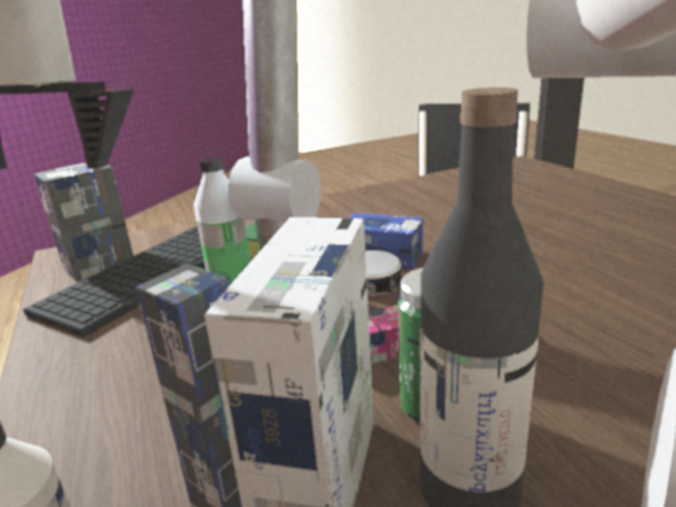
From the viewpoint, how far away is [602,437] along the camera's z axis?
44.2cm

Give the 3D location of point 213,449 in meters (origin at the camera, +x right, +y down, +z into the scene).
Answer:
(-0.083, 0.132, 0.344)

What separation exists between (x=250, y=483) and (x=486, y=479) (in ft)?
0.52

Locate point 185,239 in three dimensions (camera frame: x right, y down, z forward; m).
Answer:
(-0.266, -0.024, 0.891)

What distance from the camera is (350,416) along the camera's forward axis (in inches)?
14.59

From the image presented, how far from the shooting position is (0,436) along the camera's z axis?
0.30m

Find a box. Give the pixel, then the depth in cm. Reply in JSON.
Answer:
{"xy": [298, 389], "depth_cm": 28.3}

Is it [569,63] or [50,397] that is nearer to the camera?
[569,63]

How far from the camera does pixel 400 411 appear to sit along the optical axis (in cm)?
48.9

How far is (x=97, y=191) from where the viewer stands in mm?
785

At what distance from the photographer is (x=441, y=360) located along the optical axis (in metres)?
0.32

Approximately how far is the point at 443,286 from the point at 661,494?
143 millimetres

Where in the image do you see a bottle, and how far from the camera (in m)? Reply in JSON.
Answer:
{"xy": [479, 331], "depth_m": 0.302}

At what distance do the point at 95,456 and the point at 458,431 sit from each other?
1.075 ft

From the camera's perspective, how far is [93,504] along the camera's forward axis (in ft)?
1.35

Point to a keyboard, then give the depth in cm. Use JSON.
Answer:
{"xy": [116, 286], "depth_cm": 73.9}

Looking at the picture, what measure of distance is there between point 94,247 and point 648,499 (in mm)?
782

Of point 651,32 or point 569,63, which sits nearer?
point 651,32

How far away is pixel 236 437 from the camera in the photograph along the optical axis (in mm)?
310
